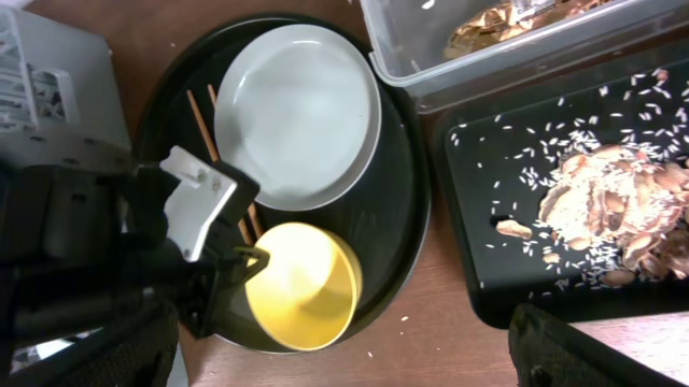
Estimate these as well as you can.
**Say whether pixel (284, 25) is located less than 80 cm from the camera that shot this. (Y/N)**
Y.

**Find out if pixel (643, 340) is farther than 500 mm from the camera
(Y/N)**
N.

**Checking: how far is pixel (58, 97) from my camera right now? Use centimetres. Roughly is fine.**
That's 39 cm.

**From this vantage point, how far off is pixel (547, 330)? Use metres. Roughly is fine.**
It's about 0.08 m away.

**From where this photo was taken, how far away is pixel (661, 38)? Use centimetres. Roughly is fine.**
Depth: 27 cm.

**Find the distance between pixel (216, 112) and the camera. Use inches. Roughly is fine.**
The camera is 15 in from pixel (216, 112).

